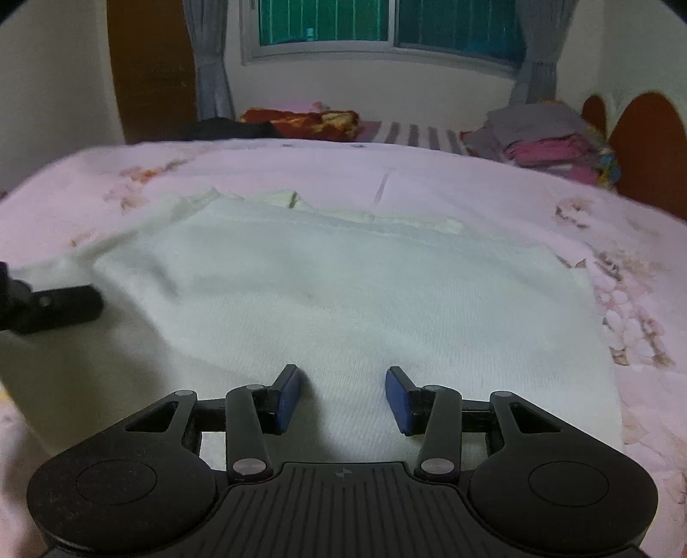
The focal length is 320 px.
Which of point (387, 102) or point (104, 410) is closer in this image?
point (104, 410)

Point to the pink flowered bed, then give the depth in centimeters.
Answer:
(493, 189), 33.2 centimeters

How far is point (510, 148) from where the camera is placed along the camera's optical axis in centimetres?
103.3

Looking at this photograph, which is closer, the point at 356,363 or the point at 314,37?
the point at 356,363

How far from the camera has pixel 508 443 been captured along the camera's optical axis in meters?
0.061

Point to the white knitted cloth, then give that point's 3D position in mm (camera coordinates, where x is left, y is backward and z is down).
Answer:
(343, 292), at (0, -196, -3)

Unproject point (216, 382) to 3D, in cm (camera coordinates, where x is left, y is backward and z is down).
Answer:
(6.0, -14.0, 4.1)

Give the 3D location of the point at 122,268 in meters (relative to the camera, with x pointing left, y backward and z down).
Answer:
(0.178, -0.214, -0.024)

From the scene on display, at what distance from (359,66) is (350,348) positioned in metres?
1.825

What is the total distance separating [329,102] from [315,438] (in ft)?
6.217

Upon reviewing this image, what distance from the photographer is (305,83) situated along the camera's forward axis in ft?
5.082

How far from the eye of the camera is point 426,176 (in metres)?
0.343

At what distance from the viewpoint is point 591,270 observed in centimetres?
23.5

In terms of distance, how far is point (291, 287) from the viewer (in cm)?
19.8

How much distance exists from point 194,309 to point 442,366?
0.484ft

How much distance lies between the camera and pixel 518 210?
300mm

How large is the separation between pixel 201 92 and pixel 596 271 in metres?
2.062

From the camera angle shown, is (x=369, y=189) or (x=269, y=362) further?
(x=369, y=189)

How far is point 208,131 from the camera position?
1.006 meters
